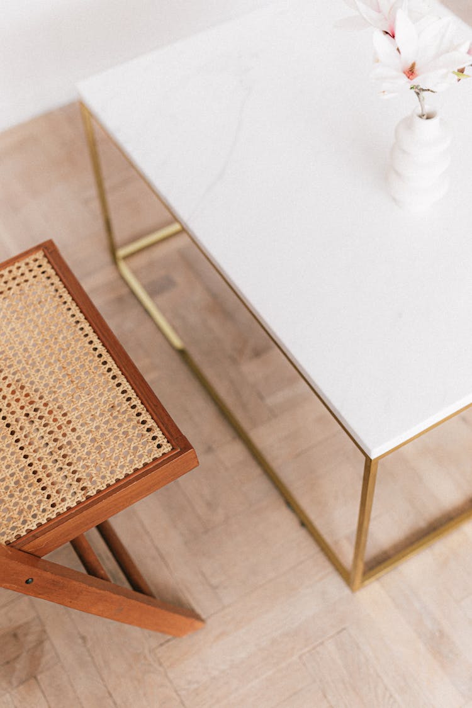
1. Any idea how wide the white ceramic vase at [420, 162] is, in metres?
Just about 0.071 m.
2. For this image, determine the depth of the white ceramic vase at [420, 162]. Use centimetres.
The depth is 144.3 cm.
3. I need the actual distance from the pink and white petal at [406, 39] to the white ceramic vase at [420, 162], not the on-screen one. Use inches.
Approximately 6.5 in.
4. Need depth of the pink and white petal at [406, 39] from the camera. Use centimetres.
It's roughly 133.7 cm from the lens.
